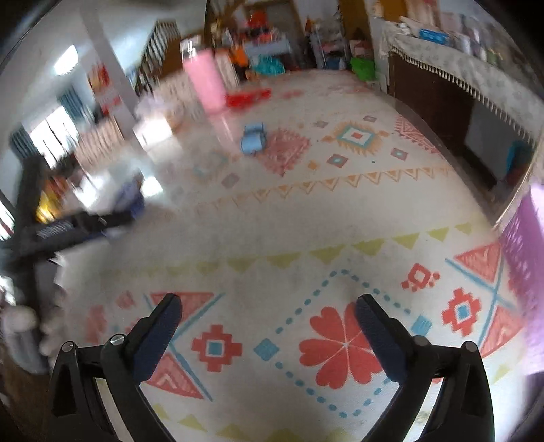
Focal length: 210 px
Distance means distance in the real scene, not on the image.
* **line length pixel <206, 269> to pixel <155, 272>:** 2 inches
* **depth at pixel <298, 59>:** 115 inches
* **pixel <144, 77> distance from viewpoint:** 91 inches
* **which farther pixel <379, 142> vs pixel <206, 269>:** Pixel <379, 142>
